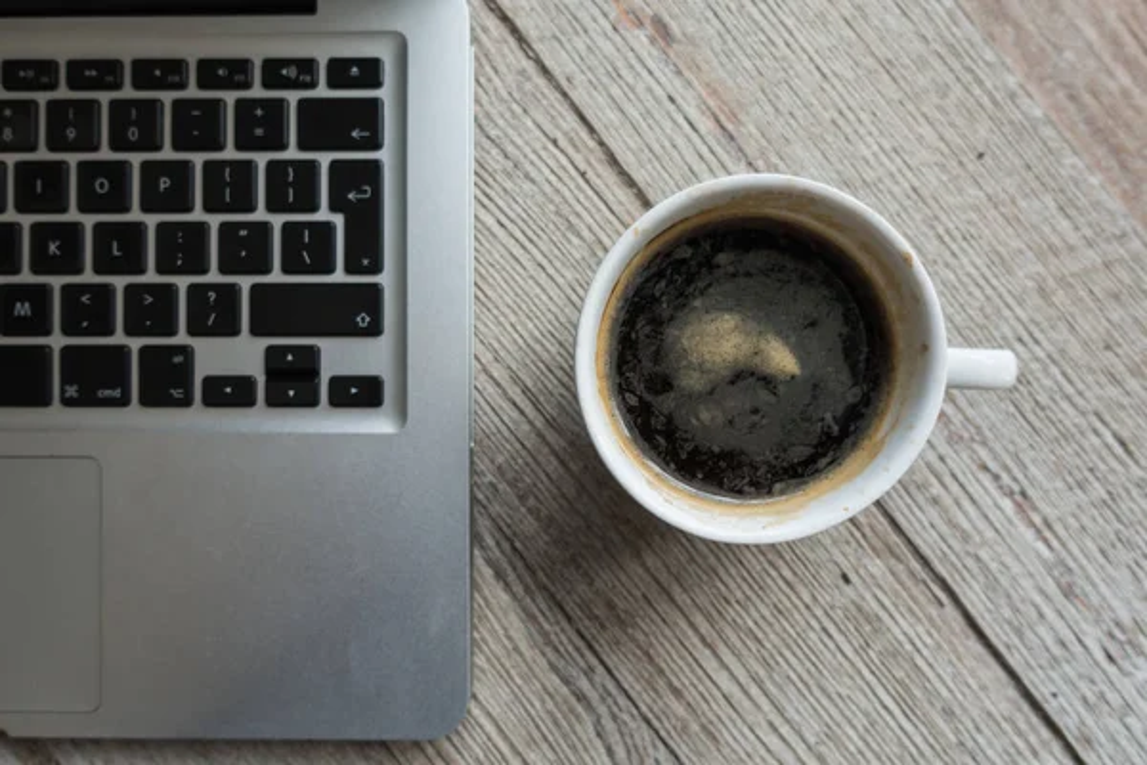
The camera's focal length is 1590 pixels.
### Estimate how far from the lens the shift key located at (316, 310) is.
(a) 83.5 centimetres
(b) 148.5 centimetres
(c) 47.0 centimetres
c

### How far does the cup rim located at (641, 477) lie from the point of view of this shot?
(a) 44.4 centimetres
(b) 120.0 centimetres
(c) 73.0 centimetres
a

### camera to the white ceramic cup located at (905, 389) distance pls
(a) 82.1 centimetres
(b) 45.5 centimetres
b

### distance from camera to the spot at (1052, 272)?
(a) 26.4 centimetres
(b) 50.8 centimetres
b

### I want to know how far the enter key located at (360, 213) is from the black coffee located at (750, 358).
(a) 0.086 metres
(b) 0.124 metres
b

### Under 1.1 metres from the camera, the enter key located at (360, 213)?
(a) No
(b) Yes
b

